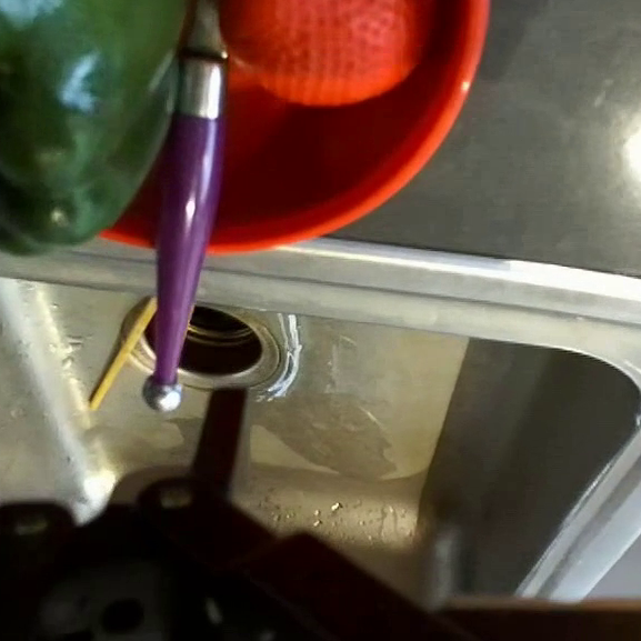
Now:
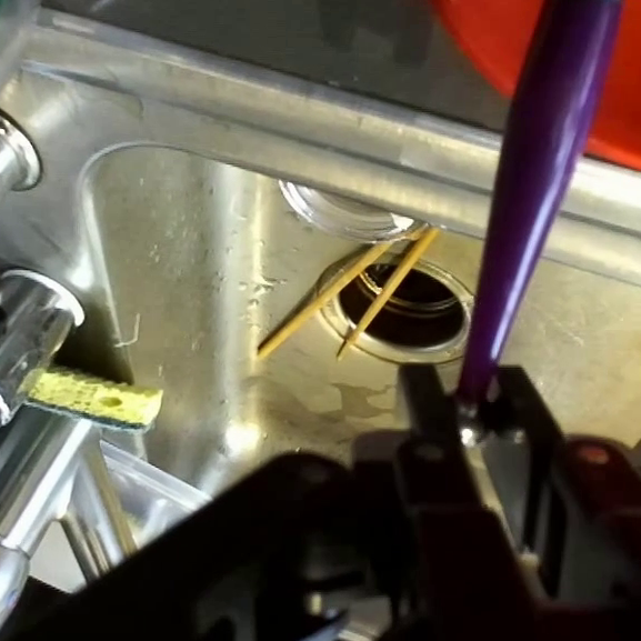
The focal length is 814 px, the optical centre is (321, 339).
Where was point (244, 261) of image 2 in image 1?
[44, 325]
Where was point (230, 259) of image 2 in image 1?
[29, 326]
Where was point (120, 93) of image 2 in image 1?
out of view
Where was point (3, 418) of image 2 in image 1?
out of view
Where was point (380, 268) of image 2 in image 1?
hidden
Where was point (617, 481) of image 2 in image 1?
on the gripper
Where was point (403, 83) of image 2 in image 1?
hidden
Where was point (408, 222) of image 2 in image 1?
hidden
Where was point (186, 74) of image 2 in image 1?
out of view
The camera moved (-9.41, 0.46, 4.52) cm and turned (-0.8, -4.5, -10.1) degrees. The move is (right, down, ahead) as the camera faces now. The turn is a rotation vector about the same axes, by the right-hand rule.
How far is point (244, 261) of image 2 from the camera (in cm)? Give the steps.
Same point in image 1: (44, 325)
Lens distortion: small
Without the rotation = (44, 325) rotated by (0.8, 4.5, 10.1) degrees = (121, 272)
Disparity in x = 121 - 244 = -123 px
Pixels from centre = 121 - 321 = -200 px
Depth = (focal length × move right - pixels from centre × move ahead) / disparity = (814 × (-9.41) - (-200) × 4.52) / (-123) = (-7659.74 - (-904)) / (-123) = -6755.74 / (-123) = 54.9 cm
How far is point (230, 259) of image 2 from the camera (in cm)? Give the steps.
Same point in image 1: (29, 326)
Lens distortion: small
Without the rotation = (29, 326) rotated by (0.8, 4.5, 10.1) degrees = (106, 271)
Disparity in x = 106 - 230 = -124 px
Pixels from centre = 106 - 321 = -215 px
Depth = (focal length × move right - pixels from centre × move ahead) / disparity = (814 × (-9.41) - (-215) × 4.52) / (-124) = (-7659.74 - (-971.8)) / (-124) = -6687.94 / (-124) = 53.9 cm
